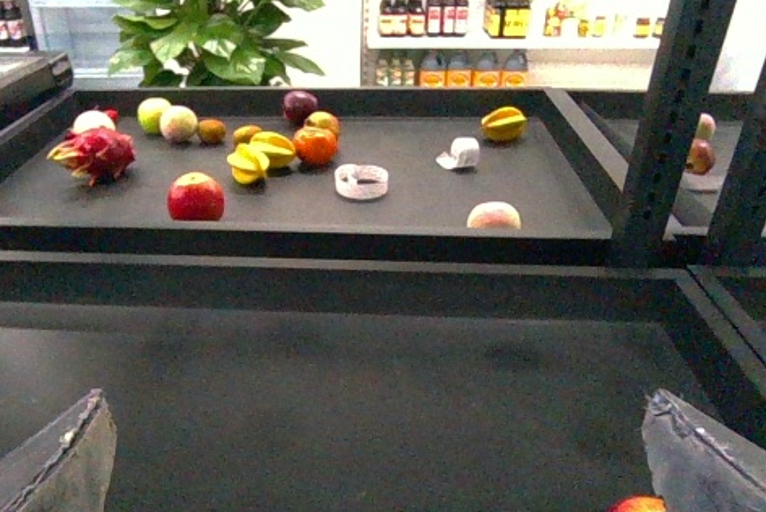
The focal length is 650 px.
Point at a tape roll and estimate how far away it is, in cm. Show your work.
Pixel: (361, 181)
Edges: (335, 182), (387, 182)
Size in the image = 387 − 335 = 52 px
True size ≈ 9.2 cm
Depth = focal length × true size ÷ size in the image = 650 × 9.2 ÷ 52 = 115.0 cm
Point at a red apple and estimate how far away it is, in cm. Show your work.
Pixel: (198, 195)
Edges: (167, 196), (223, 196)
Size in the image = 223 − 167 = 56 px
True size ≈ 8.8 cm
Depth = focal length × true size ÷ size in the image = 650 × 8.8 ÷ 56 = 102.1 cm
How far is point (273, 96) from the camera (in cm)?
153.8
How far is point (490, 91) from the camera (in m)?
1.49
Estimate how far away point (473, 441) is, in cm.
65.7
